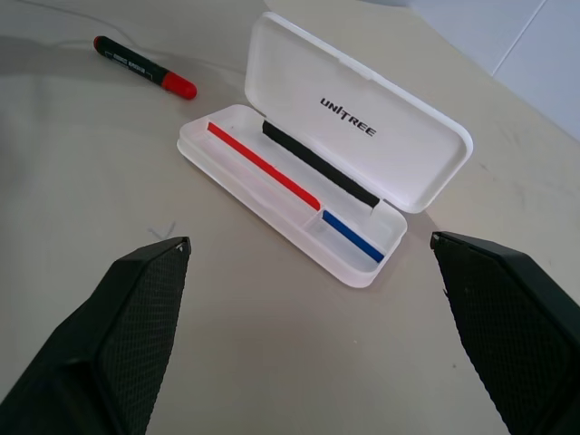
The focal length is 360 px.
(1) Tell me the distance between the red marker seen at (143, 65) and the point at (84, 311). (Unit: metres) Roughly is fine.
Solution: around 0.35 m
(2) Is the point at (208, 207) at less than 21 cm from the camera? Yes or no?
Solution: no
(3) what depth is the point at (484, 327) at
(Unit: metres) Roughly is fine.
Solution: around 0.08 m
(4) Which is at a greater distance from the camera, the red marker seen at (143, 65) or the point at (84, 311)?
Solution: the red marker seen at (143, 65)
